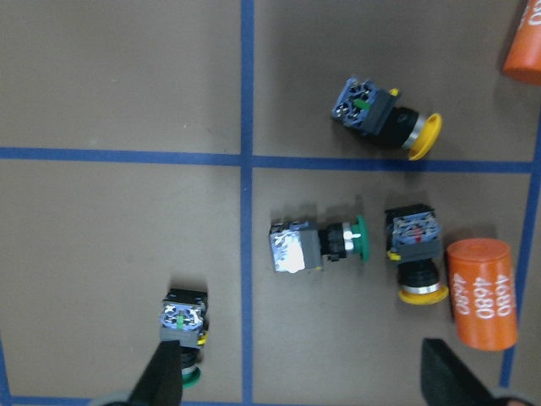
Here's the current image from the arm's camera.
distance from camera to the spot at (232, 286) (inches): 13.9
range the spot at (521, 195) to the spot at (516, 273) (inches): 2.8
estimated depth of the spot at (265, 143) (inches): 12.8
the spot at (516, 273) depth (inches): 13.5
